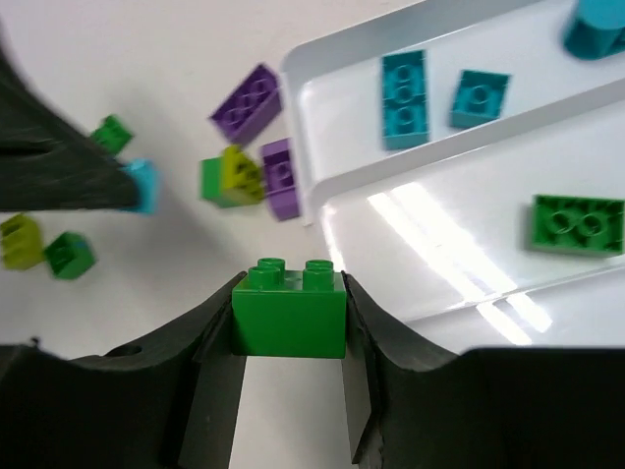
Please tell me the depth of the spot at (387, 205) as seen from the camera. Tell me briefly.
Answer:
The depth is 27.9 cm.
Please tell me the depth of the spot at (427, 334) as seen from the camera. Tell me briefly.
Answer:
The depth is 25.7 cm.
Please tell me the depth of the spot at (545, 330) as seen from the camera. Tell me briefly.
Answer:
The depth is 23.7 cm.
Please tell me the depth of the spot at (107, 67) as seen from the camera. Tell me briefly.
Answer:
The depth is 39.2 cm.
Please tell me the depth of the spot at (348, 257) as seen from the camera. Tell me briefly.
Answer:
The depth is 28.1 cm.
